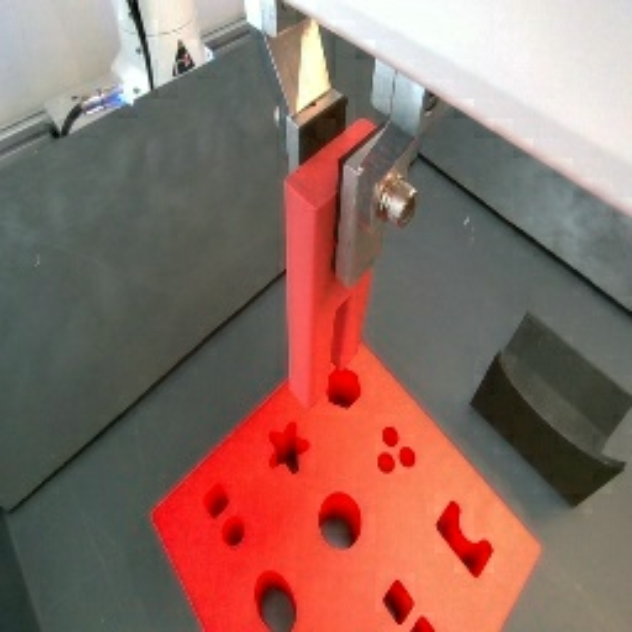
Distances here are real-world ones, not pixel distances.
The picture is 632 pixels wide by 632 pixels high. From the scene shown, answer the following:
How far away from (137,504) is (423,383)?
0.315 metres

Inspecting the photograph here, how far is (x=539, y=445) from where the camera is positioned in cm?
37.6

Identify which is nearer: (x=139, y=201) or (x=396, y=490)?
(x=396, y=490)

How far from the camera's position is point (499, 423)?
0.407 m

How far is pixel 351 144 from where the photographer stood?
131 millimetres

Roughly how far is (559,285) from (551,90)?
0.542 m

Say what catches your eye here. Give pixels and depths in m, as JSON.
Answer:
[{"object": "flat red board", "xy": [257, 494], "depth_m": 0.330}]

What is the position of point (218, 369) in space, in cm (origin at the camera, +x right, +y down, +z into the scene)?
(-10.4, 4.4, 44.5)

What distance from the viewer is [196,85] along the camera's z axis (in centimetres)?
42.3

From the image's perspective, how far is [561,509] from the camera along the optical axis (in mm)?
377

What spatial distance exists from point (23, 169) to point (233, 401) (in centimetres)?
25.6

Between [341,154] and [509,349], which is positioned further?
[509,349]

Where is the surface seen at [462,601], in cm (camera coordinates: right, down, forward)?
(11.8, 16.3, 29.4)

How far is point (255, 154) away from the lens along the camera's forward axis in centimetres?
47.3

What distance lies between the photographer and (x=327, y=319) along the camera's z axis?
0.519 ft

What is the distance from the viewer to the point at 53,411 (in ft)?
1.236

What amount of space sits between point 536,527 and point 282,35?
15.89 inches

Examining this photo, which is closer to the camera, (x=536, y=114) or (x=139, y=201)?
(x=536, y=114)
